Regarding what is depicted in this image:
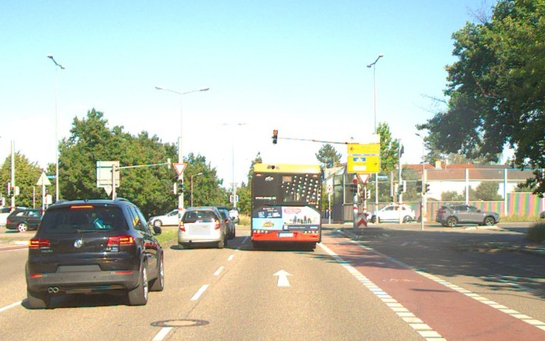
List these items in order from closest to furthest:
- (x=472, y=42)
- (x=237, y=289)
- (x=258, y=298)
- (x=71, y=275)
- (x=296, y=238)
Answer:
(x=71, y=275)
(x=258, y=298)
(x=237, y=289)
(x=296, y=238)
(x=472, y=42)

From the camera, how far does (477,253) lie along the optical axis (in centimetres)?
3246

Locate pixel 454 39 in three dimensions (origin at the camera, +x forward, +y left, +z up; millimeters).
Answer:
(36801, -7480, 5127)

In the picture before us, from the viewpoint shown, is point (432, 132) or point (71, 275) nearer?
point (71, 275)

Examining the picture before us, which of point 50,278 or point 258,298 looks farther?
point 258,298

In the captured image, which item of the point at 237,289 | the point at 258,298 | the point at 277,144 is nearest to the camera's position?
the point at 258,298

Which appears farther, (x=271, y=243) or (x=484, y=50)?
(x=484, y=50)

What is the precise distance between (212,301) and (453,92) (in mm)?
22916

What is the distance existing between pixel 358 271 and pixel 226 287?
239 inches

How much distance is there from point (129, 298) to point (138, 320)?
141cm

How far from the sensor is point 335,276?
21.1 m

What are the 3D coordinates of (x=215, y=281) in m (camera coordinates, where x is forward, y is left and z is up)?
(19.39, 1.23, -2.27)

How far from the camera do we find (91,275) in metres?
13.5

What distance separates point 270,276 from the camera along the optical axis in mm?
21058

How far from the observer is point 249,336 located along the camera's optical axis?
10.9 meters

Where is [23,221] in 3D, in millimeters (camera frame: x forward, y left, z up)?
(59087, 16133, -3187)

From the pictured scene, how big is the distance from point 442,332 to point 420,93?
87.6ft

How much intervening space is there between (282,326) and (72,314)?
3.65 metres

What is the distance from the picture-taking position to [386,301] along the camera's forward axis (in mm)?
15293

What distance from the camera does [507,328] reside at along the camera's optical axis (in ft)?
38.8

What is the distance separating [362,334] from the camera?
11144mm

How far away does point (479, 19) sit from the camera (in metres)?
36.1

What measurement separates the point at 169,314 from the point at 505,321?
192 inches
